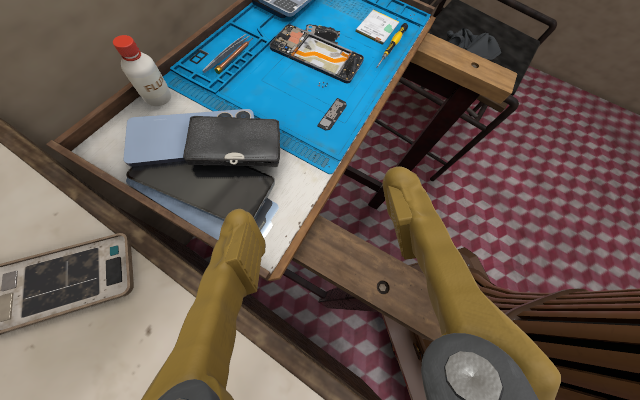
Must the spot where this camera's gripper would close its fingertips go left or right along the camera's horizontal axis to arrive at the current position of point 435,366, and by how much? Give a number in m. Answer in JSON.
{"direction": "right", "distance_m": 0.023}

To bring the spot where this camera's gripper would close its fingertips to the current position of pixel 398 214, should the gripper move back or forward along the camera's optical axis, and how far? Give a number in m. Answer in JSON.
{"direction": "back", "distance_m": 0.039}

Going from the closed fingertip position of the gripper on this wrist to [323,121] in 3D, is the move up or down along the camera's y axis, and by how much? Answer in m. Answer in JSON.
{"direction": "up", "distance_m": 0.128}

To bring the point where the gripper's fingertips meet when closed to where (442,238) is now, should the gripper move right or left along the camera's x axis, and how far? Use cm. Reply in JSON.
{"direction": "right", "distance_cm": 4.1}

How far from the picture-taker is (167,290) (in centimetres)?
27.1

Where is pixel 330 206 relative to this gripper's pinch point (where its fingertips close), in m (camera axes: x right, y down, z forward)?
(0.049, 0.023, 1.022)

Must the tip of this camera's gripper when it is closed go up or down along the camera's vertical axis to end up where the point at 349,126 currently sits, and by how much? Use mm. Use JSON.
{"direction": "up", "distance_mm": 121}

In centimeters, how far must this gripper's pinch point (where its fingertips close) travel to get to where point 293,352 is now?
20.0

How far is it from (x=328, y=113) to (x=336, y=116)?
0.53 inches

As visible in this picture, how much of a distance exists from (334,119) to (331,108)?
0.022m

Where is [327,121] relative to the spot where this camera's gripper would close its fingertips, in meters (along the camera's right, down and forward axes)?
(0.011, -0.128, 0.246)

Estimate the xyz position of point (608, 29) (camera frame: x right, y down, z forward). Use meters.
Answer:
(1.670, -0.987, 1.432)

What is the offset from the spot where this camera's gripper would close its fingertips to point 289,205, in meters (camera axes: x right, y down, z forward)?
(-0.040, 0.000, 0.190)

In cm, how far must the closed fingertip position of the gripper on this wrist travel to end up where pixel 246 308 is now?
20.5

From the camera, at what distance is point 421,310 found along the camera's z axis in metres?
0.310

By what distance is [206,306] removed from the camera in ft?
0.281

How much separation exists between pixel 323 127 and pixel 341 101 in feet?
0.205

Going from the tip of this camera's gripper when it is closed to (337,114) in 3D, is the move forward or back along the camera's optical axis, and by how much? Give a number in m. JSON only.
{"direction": "forward", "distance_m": 0.254}

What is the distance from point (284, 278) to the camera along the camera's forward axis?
3.314 feet

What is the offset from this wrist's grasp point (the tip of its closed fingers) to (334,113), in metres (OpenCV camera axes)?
(0.023, -0.143, 0.254)
